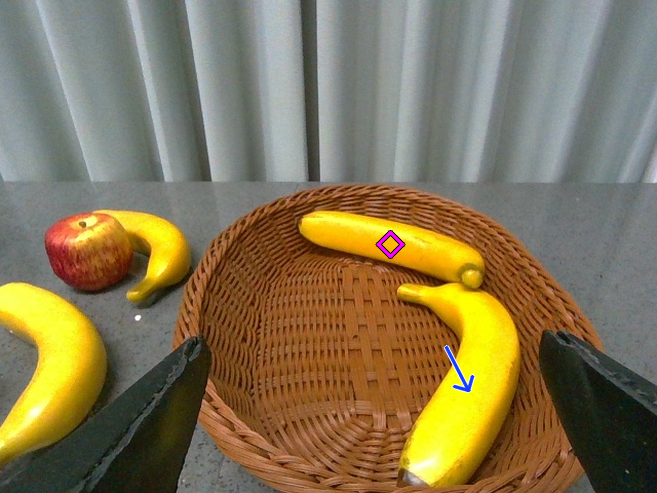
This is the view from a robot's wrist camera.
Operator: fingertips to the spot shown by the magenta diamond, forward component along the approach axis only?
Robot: 257 mm
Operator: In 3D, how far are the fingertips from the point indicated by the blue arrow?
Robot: 159 mm
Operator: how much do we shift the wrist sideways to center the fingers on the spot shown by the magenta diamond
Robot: Right 48 mm
